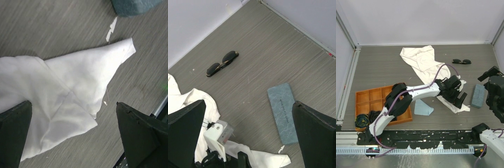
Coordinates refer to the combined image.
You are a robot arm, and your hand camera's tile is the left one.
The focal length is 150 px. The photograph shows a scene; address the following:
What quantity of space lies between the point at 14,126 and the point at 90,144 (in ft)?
0.435

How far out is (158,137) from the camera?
0.248 ft

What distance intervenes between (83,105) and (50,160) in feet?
0.273

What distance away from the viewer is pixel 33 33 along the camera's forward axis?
0.431ft

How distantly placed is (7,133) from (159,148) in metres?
0.087

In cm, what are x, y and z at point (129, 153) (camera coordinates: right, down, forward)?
(3.4, 5.2, 11.3)

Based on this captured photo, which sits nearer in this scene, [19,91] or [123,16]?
[19,91]

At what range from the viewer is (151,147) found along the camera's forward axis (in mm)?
82

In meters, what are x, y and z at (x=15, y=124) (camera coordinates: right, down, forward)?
(-0.050, 0.029, 0.106)

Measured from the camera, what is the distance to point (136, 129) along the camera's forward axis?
0.101 meters

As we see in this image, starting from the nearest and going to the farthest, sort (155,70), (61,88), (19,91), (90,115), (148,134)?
(148,134), (19,91), (61,88), (90,115), (155,70)

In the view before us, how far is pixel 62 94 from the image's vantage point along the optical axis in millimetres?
157

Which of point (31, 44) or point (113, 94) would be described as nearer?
point (31, 44)

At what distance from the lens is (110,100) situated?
20.0 centimetres

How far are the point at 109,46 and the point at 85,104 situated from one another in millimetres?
70

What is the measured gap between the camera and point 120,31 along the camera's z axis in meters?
0.174

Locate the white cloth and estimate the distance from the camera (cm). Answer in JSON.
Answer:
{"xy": [43, 94], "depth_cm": 14.7}

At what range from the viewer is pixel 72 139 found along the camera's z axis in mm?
191
